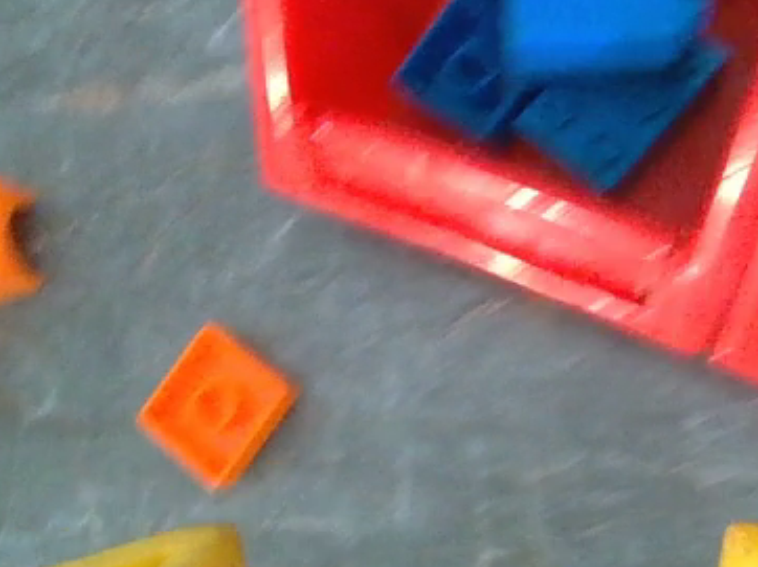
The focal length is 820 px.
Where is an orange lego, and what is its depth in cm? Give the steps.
Position in the image: (223, 400)
Edges: (176, 458), (256, 356)
Size in pixels = √((256 − 176)² + (458 − 356)²) = 130 px
Actual size ≈ 3.5 cm
Distance = focal length × actual size / size in pixels = 820 × 3.5 / 130 = 22.1 cm
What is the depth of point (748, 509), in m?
0.202
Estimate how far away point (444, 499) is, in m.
0.217
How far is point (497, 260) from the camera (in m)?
0.196
